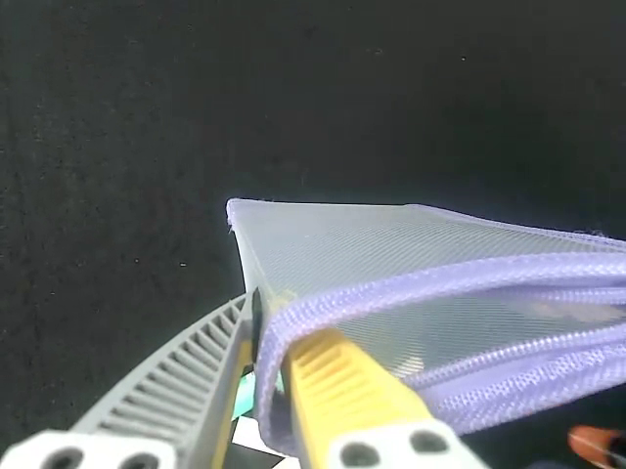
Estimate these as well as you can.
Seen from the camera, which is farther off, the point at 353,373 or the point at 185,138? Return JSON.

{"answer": "point at 185,138"}

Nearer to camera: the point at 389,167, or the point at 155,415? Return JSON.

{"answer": "point at 155,415"}

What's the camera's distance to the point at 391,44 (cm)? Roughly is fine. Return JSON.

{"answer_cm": 34}

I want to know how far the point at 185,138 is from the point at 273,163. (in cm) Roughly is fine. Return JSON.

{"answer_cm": 7}

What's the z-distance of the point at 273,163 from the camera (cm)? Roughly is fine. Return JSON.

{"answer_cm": 32}

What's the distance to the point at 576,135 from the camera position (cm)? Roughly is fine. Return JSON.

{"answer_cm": 32}

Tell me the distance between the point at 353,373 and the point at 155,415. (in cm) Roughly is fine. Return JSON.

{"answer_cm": 4}

